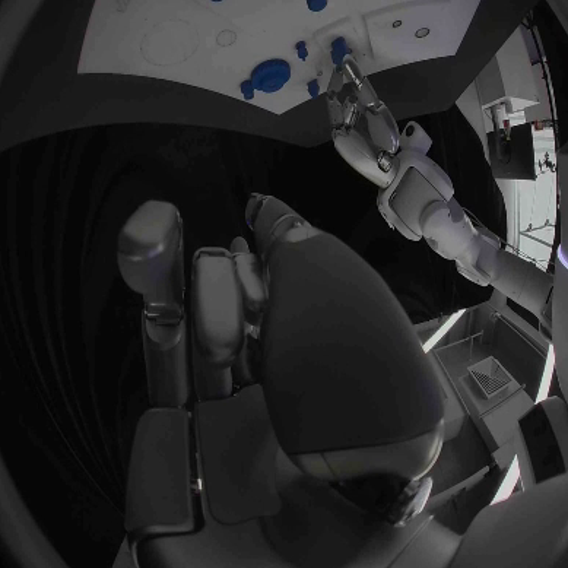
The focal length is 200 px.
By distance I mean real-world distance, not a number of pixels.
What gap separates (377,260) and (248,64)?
107.9 cm

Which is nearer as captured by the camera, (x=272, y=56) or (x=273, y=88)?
(x=272, y=56)

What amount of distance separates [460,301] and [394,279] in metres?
0.617

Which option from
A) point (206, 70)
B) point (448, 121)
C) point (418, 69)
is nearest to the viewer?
point (206, 70)

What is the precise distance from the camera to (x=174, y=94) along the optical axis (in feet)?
0.678

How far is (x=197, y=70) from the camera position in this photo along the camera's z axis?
0.178 meters

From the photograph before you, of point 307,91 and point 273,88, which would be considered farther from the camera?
point 307,91

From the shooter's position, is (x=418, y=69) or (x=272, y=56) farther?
(x=418, y=69)

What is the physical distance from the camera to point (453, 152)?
34.44 inches

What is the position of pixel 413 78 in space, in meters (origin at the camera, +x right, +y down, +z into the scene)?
(0.279, -0.352, 0.266)

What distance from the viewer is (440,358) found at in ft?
7.089

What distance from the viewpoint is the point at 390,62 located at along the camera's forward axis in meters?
0.215

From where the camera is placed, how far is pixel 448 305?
1.113 metres

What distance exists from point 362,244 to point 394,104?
2.271 feet

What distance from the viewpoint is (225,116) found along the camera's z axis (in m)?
0.334

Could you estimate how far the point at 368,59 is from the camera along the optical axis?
21.2 centimetres

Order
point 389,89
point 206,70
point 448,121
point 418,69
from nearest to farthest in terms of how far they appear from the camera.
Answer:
point 206,70 < point 418,69 < point 389,89 < point 448,121

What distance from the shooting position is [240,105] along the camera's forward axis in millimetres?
314

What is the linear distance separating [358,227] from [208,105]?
3.055ft

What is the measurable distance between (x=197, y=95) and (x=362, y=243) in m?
1.007

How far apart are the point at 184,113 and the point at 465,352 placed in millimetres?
3519

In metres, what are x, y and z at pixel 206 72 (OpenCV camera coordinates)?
(-0.108, -0.222, 0.187)

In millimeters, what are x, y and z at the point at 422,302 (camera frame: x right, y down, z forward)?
(949, 123, 1138)
